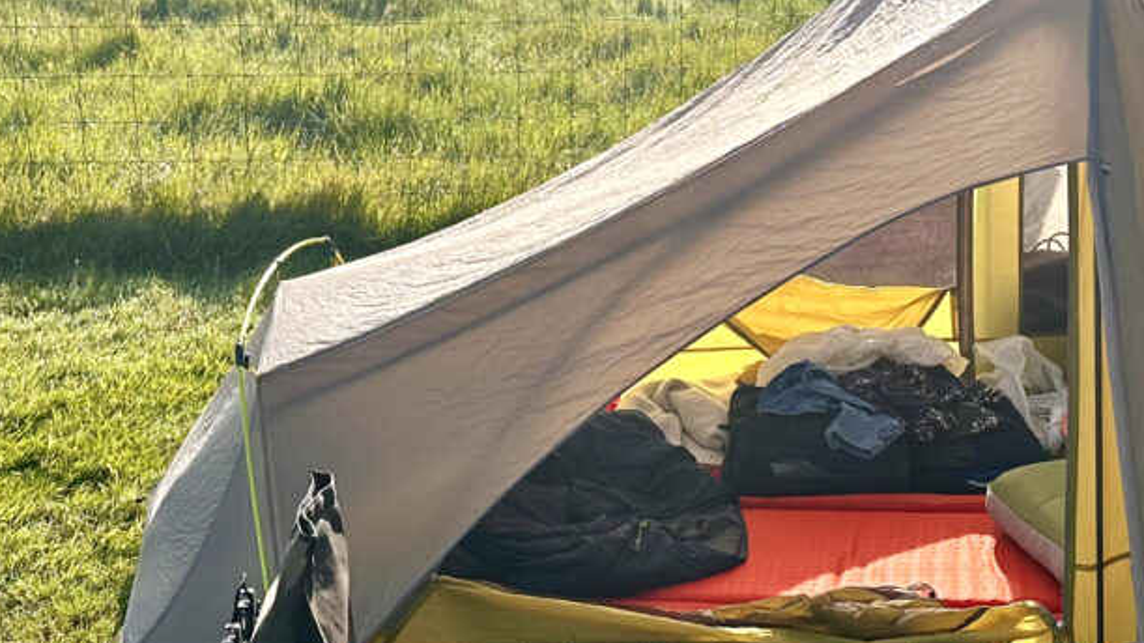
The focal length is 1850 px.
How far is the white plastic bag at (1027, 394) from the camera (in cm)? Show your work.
Opposite edges: (976, 344), (1066, 438)
Real size ≈ 32.5 cm
Size in the image = √((1066 − 976)² + (438 − 344)²) = 130 px
Depth = focal length × real size / size in the image = 1850 × 32.5 / 130 = 462.5 cm
